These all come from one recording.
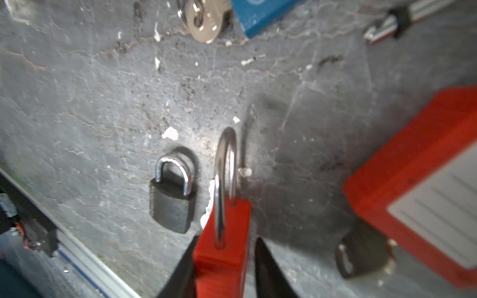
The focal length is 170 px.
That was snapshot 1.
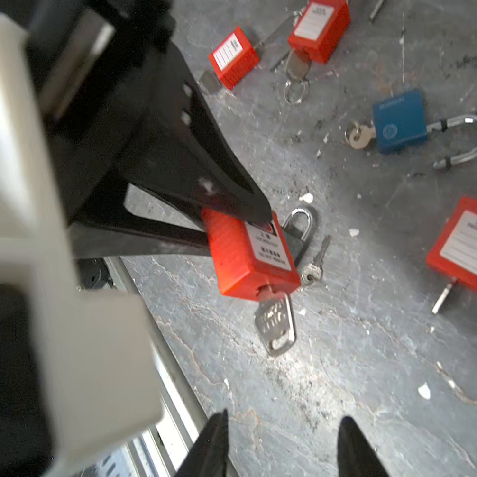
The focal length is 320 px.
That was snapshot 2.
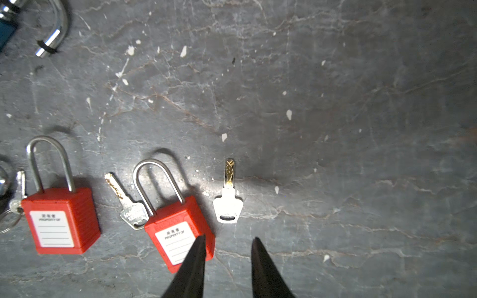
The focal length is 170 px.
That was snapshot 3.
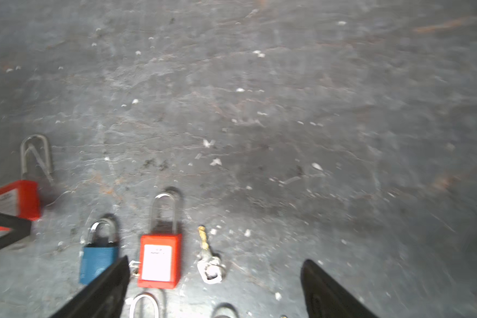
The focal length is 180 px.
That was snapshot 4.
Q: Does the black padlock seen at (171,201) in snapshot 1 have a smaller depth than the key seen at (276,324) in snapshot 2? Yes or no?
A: Yes
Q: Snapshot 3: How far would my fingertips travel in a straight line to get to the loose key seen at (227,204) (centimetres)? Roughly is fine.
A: 5
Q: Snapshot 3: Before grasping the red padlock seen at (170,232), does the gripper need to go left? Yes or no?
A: Yes
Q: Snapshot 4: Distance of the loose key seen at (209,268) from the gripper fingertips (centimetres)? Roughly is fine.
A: 11
